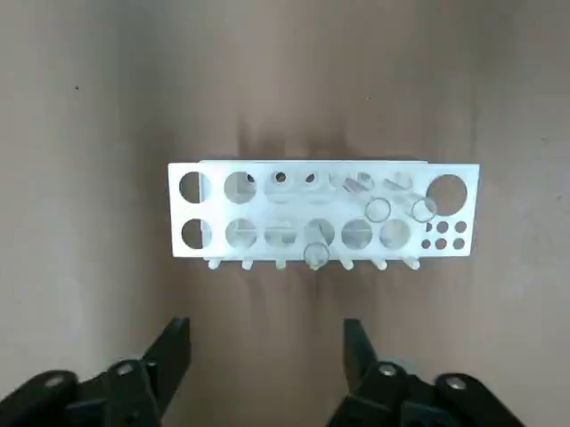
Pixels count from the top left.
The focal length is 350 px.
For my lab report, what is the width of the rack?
7.7 centimeters
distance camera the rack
24.8 centimeters
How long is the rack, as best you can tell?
22.2 centimeters
